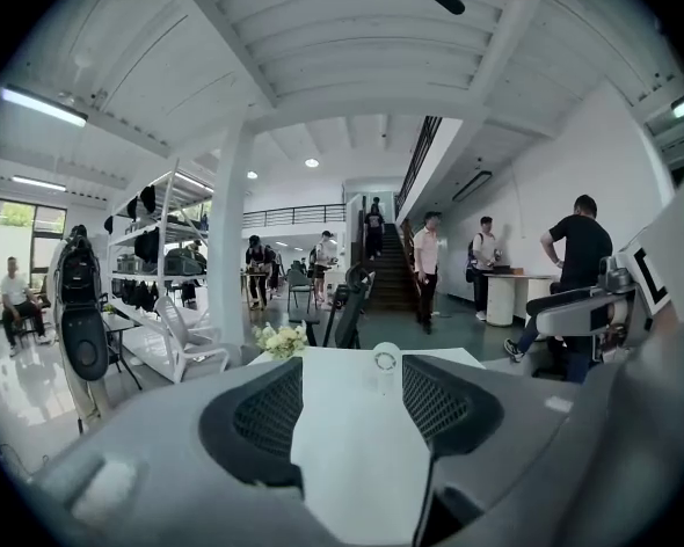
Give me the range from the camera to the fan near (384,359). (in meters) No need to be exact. 0.38 meters.
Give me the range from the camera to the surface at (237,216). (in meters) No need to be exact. 1.54 meters.
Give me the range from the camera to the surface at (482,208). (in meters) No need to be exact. 2.86 meters.
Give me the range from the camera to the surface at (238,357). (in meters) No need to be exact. 1.15 meters.
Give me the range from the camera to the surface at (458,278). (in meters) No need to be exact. 4.05 meters.
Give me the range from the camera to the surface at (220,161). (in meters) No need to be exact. 1.41 meters.
